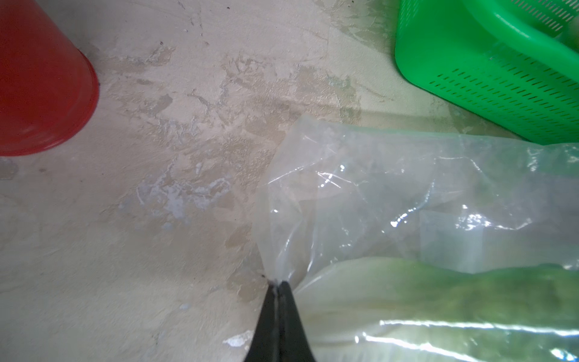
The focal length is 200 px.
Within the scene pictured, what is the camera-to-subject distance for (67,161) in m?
0.14

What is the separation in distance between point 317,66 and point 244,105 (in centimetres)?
8.8

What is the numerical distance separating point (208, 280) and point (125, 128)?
0.12 metres

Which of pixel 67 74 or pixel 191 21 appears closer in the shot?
pixel 67 74

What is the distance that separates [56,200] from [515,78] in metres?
0.38

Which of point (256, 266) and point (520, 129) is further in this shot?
point (520, 129)

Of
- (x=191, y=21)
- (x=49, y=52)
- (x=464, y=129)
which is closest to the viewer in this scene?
(x=49, y=52)

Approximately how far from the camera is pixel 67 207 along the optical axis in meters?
0.14

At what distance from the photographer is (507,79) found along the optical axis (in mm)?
186

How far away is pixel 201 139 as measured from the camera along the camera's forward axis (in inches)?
6.52

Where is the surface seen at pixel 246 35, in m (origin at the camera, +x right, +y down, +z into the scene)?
(-0.032, -0.128, 0.197)

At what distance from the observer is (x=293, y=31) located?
21.1 centimetres

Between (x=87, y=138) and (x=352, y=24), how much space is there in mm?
277

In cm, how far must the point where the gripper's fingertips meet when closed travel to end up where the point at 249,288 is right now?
6.6

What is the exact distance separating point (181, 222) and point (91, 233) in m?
0.06

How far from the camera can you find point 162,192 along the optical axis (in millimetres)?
151

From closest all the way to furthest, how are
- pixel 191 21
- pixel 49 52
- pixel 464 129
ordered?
pixel 49 52 < pixel 191 21 < pixel 464 129

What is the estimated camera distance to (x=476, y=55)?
6.82 inches

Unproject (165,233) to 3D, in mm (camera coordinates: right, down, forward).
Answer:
(-83, 39, 146)

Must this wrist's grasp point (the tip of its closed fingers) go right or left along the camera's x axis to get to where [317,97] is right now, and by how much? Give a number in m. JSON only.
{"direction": "right", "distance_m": 0.037}

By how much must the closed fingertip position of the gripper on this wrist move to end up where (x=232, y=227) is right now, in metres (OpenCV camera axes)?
(-0.037, -0.013, 0.062)

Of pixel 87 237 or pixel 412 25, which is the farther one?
pixel 412 25

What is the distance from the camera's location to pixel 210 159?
0.539 feet

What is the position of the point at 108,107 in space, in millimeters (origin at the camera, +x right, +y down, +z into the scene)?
(-131, -49, 155)

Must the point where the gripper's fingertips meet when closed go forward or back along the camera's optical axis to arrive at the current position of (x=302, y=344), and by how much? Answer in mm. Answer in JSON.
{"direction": "back", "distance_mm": 34}

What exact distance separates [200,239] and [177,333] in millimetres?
58

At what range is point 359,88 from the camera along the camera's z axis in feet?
0.71
